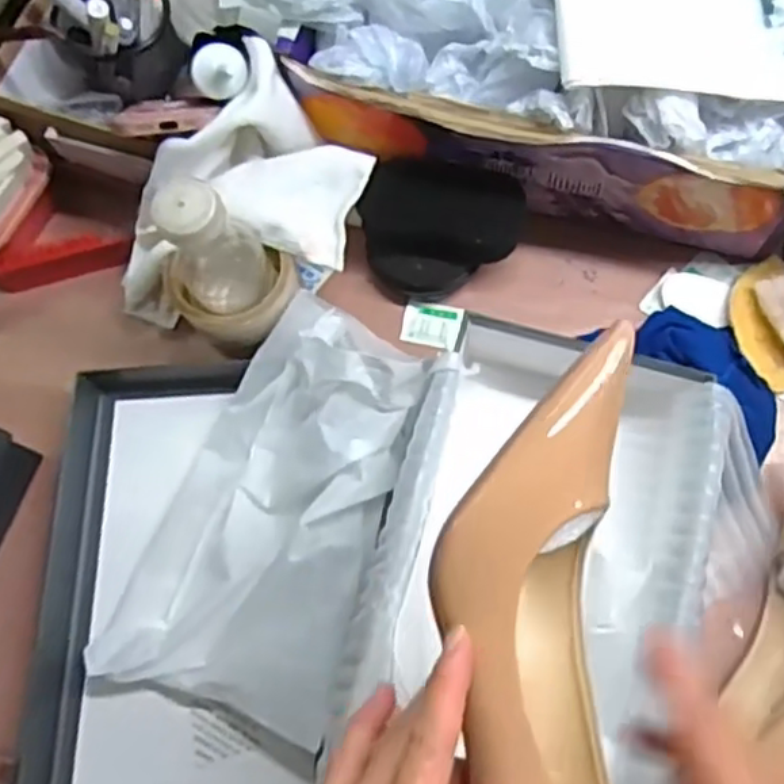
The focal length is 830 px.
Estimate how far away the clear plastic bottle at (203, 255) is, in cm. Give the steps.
Opposite edges: (167, 183), (251, 307)
True span ≈ 10.2 cm
Span in pixels = √((251 − 167)² + (307 − 183)²) = 150 px
Distance = focal length × true span / span in pixels = 830 × 10.2 / 150 = 56.4 cm
